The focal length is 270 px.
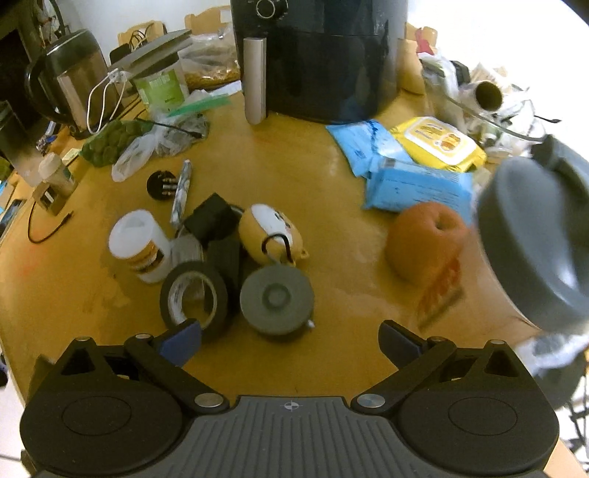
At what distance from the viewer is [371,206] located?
288 mm

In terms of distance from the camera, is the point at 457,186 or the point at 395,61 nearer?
the point at 457,186

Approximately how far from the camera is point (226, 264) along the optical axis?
0.25 meters

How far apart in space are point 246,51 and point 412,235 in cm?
29.4

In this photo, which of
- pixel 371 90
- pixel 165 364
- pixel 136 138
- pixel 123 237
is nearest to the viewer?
pixel 165 364

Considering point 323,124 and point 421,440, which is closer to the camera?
point 421,440

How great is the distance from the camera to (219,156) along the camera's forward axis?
0.37m

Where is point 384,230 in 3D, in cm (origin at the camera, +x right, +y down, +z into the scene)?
(10.1, -2.7, 28.5)

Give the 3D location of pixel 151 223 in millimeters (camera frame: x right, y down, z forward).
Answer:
(-131, -30, 234)

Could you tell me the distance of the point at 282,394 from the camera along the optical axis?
0.690ft

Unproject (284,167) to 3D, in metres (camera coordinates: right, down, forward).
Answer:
(-0.009, -0.114, 0.343)

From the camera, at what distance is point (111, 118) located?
1.585 feet

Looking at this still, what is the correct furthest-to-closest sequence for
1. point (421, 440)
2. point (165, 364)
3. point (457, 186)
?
1. point (457, 186)
2. point (165, 364)
3. point (421, 440)

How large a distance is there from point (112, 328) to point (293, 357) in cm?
19.5

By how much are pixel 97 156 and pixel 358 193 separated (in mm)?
437

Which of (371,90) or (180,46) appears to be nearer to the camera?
(371,90)

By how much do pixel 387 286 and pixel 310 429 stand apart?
0.22 metres

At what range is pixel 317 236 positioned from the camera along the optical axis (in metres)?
0.29

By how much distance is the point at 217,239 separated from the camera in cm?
27.2

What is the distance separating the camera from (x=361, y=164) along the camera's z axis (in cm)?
31.6

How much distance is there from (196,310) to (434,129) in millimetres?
368

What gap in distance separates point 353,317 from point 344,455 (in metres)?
0.21

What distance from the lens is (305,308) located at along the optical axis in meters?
0.21
